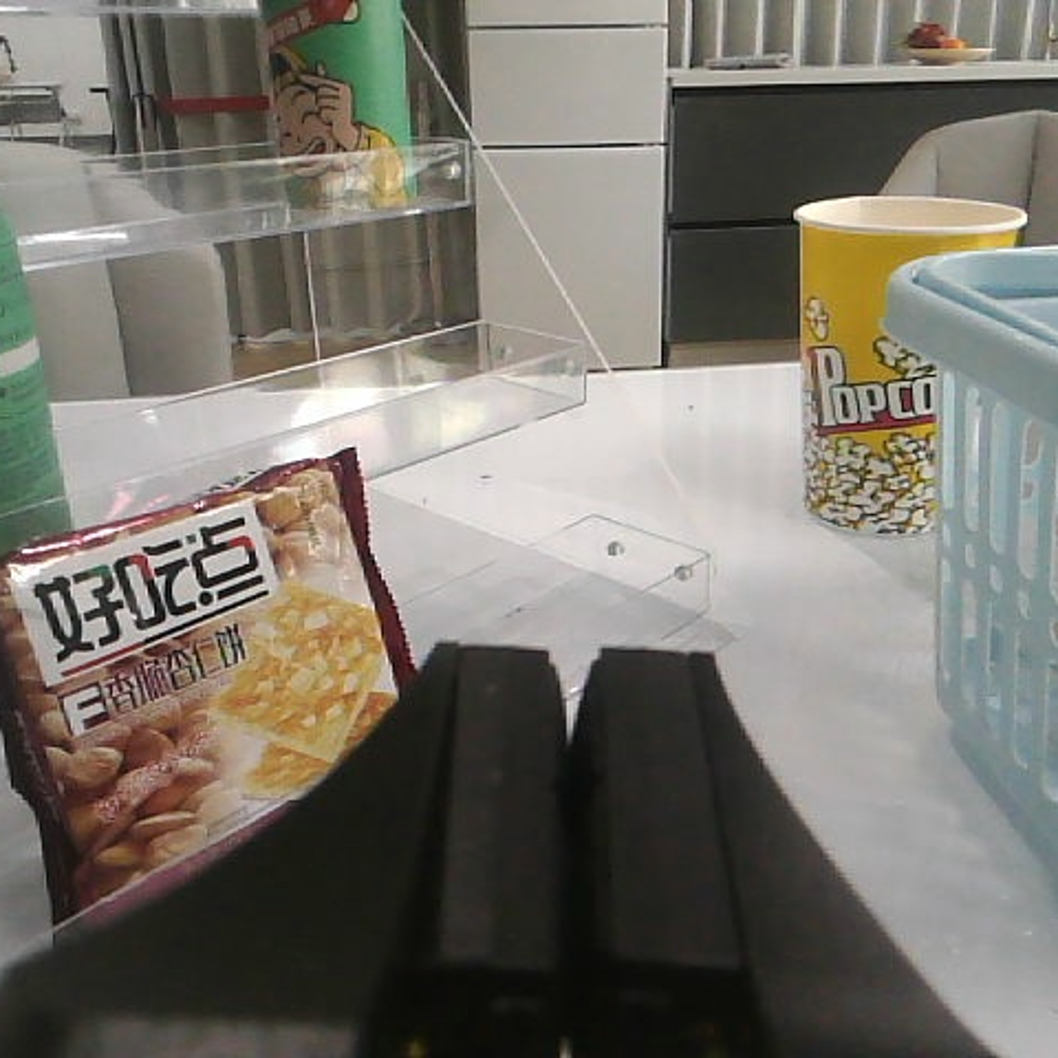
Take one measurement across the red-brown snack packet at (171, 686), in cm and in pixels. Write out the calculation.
True span ≈ 13.7 cm
Edge pixels: (4, 747), (394, 606)
Span in pixels = √((394 − 4)² + (747 − 606)²) = 415 px
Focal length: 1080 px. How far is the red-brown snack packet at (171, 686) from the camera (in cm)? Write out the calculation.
Distance from the camera = focal length × true span / span in pixels = 1080 × 13.7 / 415 = 35.7 cm
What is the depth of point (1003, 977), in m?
0.327
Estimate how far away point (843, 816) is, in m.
0.397
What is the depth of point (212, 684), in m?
0.354
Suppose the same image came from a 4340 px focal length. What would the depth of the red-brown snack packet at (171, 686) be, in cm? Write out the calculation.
Distance from the camera = focal length × true span / span in pixels = 4340 × 13.7 / 415 = 143.3 cm
